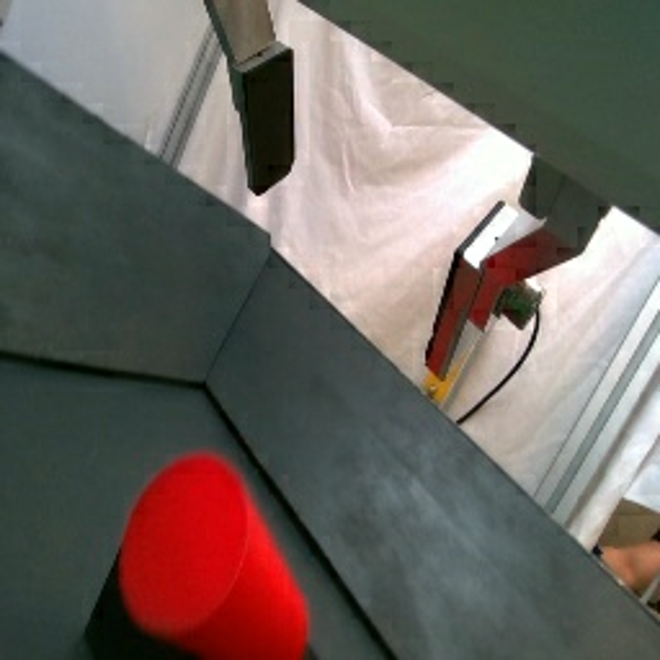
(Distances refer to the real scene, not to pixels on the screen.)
> Distance between the spot at (313,568) and the spot at (251,377) please
Round it. Reply in plain English.
Measured in 3D, the distance from the spot at (313,568) to the spot at (251,377) is 20 cm.
> What is the depth separation between the spot at (447,504) and the spot at (251,377), the farther of the two? Round it. Reply in plain English.
The depth gap between the spot at (447,504) and the farther spot at (251,377) is 9 cm.
> what is distance of the spot at (282,155) to the camera
Round it. Reply in plain English.
The spot at (282,155) is at a depth of 16 cm.
